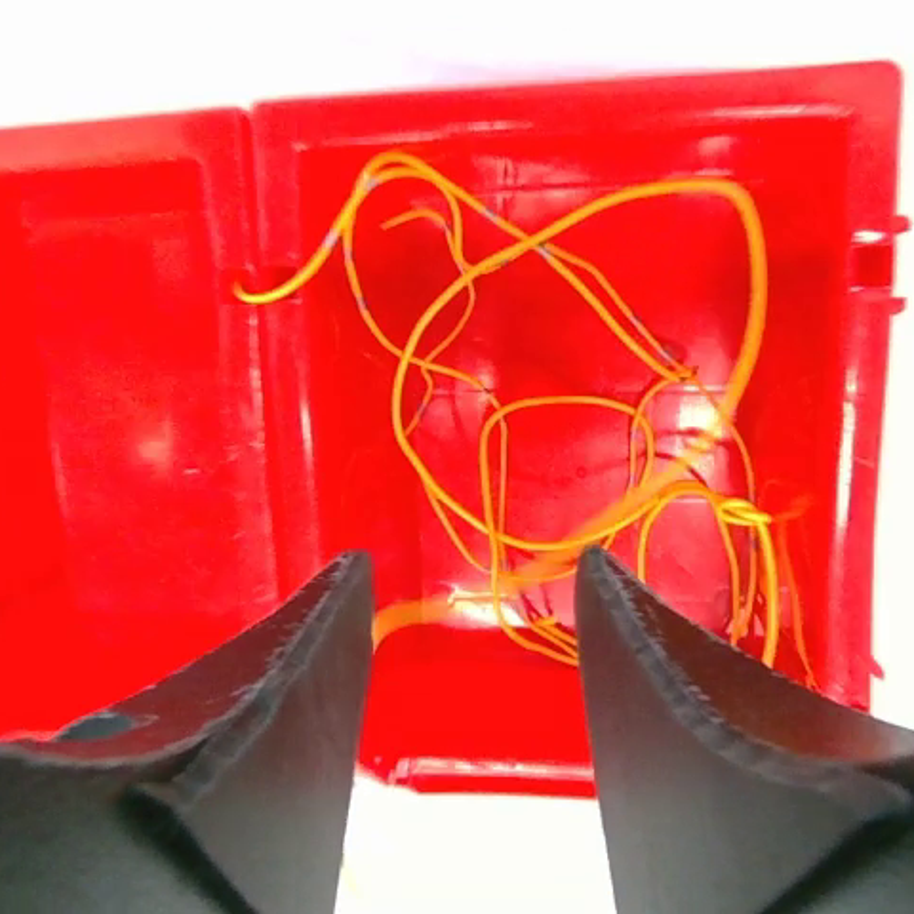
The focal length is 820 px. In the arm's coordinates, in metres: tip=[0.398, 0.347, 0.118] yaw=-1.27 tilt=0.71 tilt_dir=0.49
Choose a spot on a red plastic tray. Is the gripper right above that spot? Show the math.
Red plastic tray: pixel (99, 456)
Going straight down, the gripper lands at: (525, 465)
Gap right in the image ≈ -0.135 m
Gap up in the image ≈ -0.001 m
Image right, in the arm's axes = (cos(yaw), sin(yaw)) = (cos(-1.27), sin(-1.27)) = (0.296, -0.955)
Image up, in the arm's axes = (-sin(yaw), cos(yaw)) = (0.955, 0.296)
Move = gap right · image right + gap up · image up = -0.135 · (0.296, -0.955) + (-0.001) · (0.955, 0.296) = (-0.041, 0.129) m
Target = tip + move = (0.398, 0.347) + (-0.041, 0.129) = (0.357, 0.476) m
Distance to move = √((-0.041)² + 0.129²) = 0.135 m
Lined up (within 0.02 m)? 0.135 ≥ 0.02, so no
